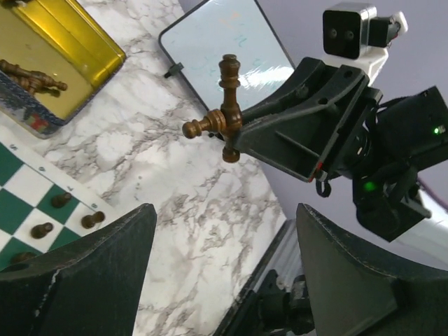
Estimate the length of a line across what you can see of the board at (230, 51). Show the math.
Physical span ≈ 20.7 cm
Opposite edges: (188, 83), (269, 23)
Span in pixels = sqrt((269 - 188)^2 + (83 - 23)^2) = 101 px
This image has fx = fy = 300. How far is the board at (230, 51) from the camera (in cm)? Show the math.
Distance = focal length * physical span / span in pixels = 300 * 20.7 / 101 = 61.5 cm
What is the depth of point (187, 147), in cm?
58.5
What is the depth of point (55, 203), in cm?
34.8
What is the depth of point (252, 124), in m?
0.215
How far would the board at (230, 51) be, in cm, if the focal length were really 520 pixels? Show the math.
Distance = focal length * physical span / span in pixels = 520 * 20.7 / 101 = 106.6 cm
